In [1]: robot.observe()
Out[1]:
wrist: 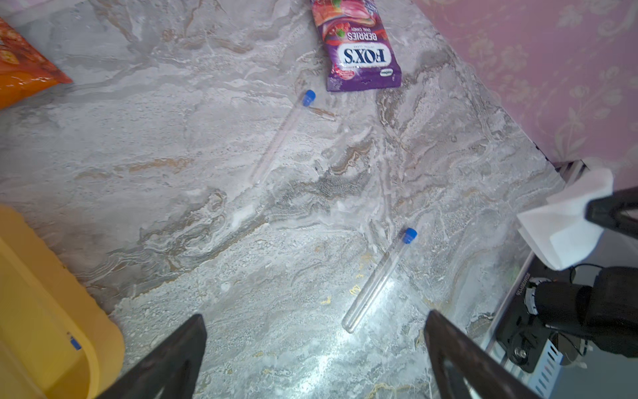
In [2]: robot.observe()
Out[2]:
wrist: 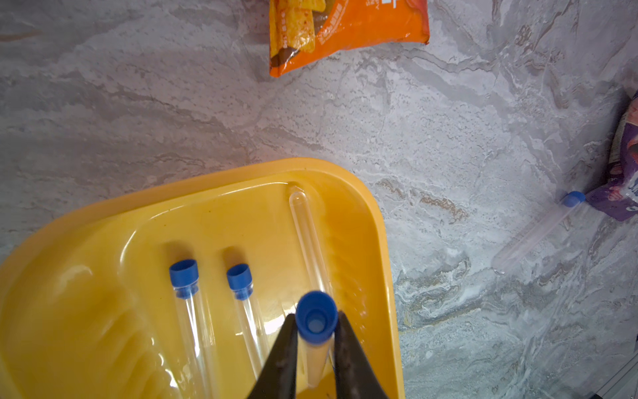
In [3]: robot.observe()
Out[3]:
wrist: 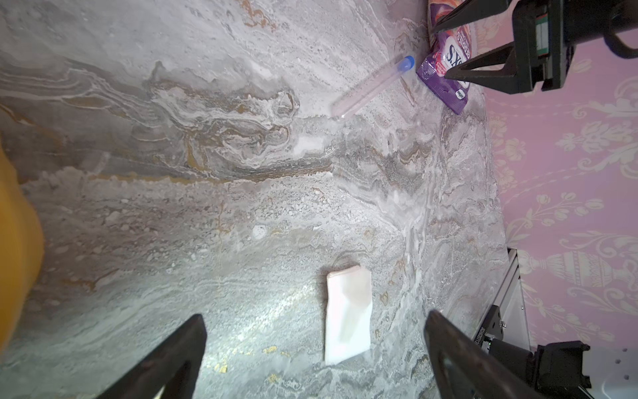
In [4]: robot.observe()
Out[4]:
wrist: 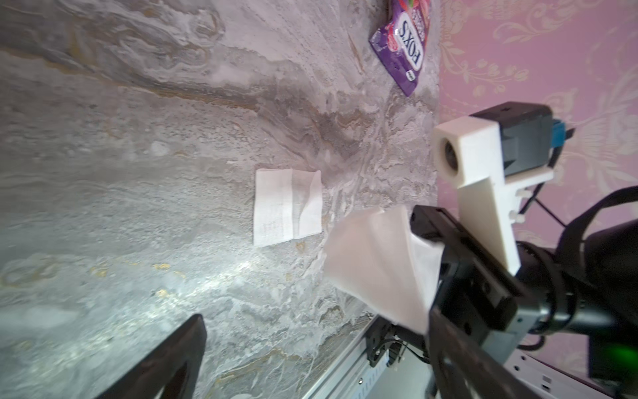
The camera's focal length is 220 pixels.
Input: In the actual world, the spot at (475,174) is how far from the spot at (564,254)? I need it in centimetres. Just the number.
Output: 10.7
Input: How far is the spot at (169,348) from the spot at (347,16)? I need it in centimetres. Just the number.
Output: 34.8
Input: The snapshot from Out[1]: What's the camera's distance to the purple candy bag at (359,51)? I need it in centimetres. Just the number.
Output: 34.9
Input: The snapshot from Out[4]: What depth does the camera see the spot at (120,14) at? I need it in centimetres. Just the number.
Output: 14.2
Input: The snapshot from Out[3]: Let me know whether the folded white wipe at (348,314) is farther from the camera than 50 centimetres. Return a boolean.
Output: False
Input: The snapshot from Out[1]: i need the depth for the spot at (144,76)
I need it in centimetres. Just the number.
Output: 29.7
